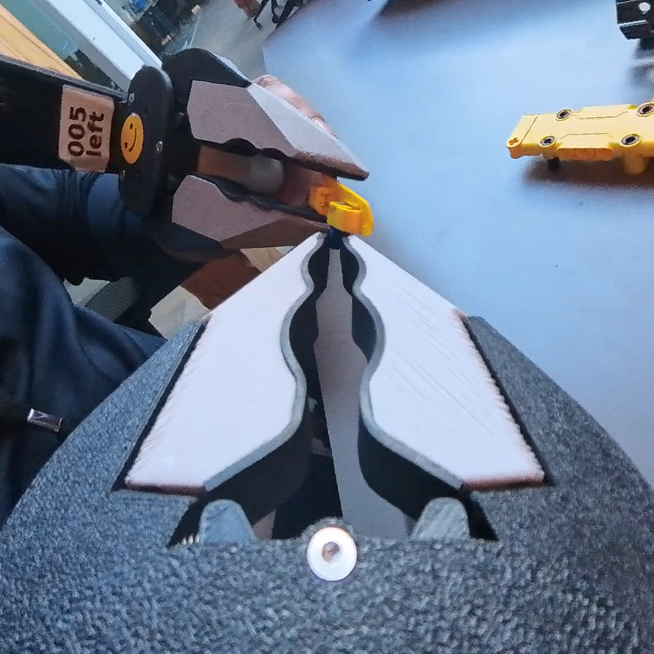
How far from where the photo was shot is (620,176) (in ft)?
0.548

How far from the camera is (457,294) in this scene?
188mm

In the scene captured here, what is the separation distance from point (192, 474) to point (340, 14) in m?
0.568

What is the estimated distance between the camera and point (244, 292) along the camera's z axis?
10.6 centimetres

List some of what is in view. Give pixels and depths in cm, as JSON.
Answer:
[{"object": "blue pin", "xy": [334, 234], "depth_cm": 13.8}]

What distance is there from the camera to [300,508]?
19.0 centimetres

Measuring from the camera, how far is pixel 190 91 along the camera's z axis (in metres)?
0.186

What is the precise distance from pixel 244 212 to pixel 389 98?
0.208m

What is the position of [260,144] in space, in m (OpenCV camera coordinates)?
(-0.026, -0.071, 0.157)

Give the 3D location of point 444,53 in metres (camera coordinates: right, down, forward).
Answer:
(0.088, -0.205, 0.295)

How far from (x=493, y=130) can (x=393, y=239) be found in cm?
8.3

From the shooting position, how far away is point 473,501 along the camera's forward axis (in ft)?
0.212

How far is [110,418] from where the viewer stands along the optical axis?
0.249 ft

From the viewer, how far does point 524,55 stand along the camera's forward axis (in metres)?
0.238

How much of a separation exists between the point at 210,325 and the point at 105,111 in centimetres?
18.6
